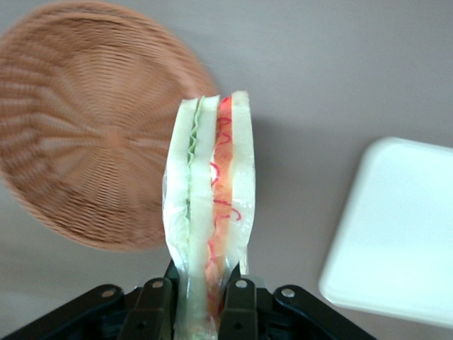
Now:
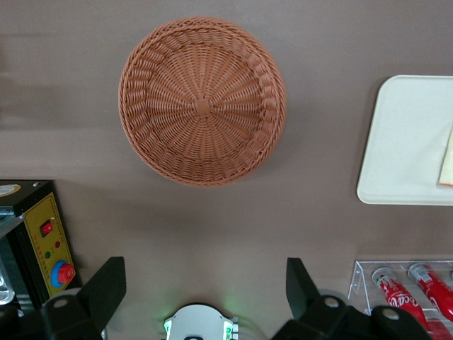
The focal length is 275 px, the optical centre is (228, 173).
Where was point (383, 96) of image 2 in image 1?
[368, 163]
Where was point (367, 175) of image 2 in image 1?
[335, 263]
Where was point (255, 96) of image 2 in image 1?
hidden
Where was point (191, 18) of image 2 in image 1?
[88, 3]
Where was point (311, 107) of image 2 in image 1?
[268, 160]
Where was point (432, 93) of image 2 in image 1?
[437, 168]
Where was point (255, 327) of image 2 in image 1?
out of view
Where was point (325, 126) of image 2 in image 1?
[286, 189]
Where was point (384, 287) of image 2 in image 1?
out of view
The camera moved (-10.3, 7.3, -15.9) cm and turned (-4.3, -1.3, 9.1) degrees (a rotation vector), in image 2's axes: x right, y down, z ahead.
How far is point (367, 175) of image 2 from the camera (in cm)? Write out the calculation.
Same point in image 1: (335, 263)
Lens distortion: small
Without the rotation = (335, 263) rotated by (4.3, 1.3, -9.1) degrees = (351, 223)
Parallax in y = 223 - 175 = 48 px
Pixels from centre = 223 - 173 = 50 px
Depth = (focal length * move down - pixels from centre * move ahead) / parallax = (275 * 7.3 - 50 * (-15.9)) / 48 = (2007.5 - (-795)) / 48 = 2802.5 / 48 = 58.4 cm
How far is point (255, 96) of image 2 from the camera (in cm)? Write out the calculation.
Same point in image 1: hidden, so can't triangulate
Depth by eye ≈ 51.4 cm
